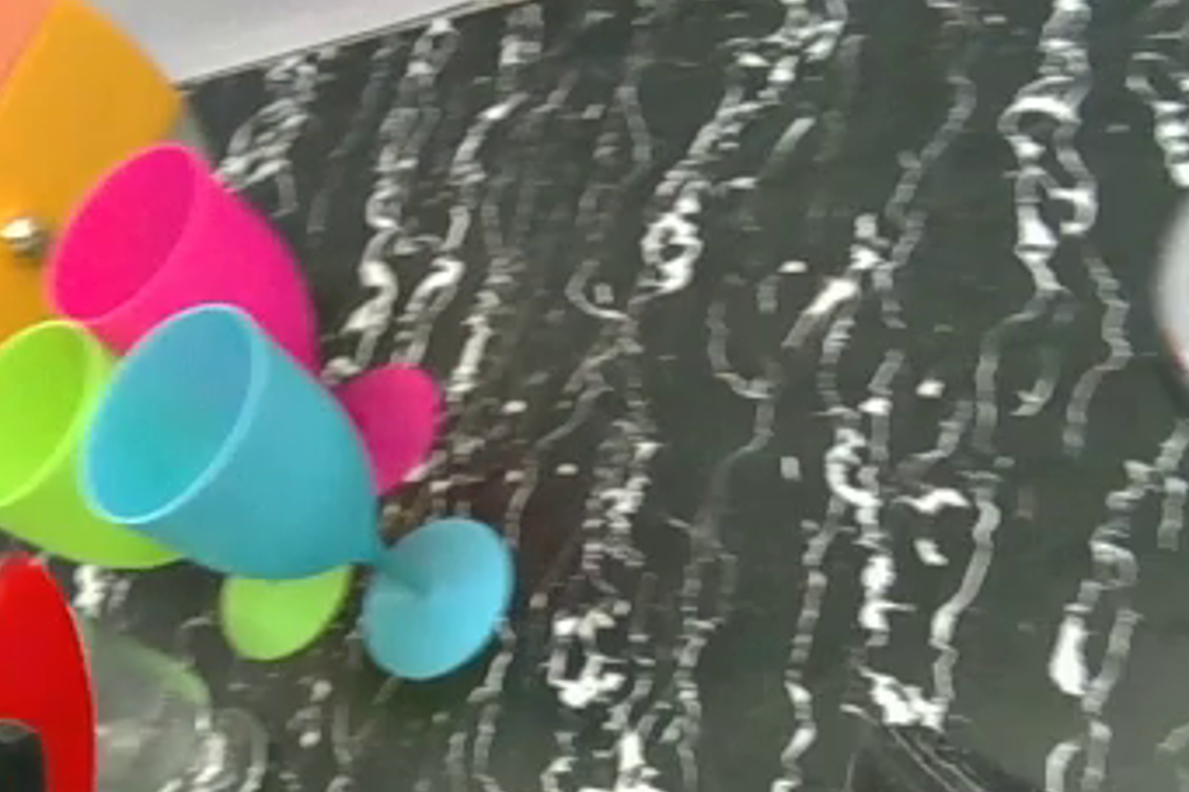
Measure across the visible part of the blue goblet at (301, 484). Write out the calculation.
Actual size ≈ 18.2 cm
Edge pixels: (113, 381), (508, 597)
Apparent size = √((508 − 113)² + (597 − 381)²) = 450 px
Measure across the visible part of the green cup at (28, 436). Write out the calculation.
Actual size ≈ 8.9 cm
Edge pixels: (0, 347), (67, 556)
Apparent size = √((67 − 0)² + (556 − 347)²) = 219 px
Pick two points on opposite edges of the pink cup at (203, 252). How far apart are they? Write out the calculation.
Actual size ≈ 9.7 cm
Edge pixels: (56, 242), (292, 259)
Apparent size = √((292 − 56)² + (259 − 242)²) = 237 px
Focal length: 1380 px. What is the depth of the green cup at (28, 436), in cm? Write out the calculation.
Distance = focal length × actual size ÷ apparent size = 1380 × 8.9 ÷ 219 = 56.1 cm
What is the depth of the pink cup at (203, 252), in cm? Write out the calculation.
Distance = focal length × actual size ÷ apparent size = 1380 × 9.7 ÷ 237 = 56.5 cm
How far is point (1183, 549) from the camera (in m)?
0.439
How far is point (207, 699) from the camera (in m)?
0.636
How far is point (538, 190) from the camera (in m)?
0.667
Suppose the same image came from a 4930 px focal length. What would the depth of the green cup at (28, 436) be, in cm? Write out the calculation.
Distance = focal length × actual size ÷ apparent size = 4930 × 8.9 ÷ 219 = 200.4 cm
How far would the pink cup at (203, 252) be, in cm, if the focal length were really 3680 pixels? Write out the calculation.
Distance = focal length × actual size ÷ apparent size = 3680 × 9.7 ÷ 237 = 150.6 cm
